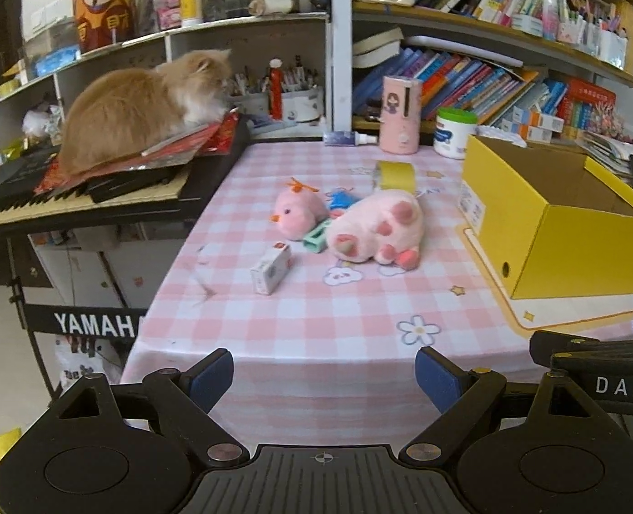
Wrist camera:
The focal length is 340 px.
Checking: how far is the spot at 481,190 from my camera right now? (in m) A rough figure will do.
0.40 m

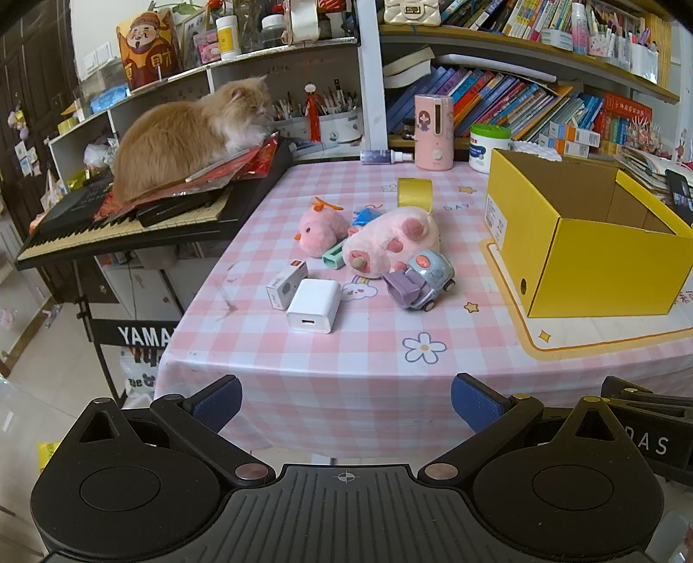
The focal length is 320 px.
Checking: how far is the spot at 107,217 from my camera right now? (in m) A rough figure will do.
0.59 m

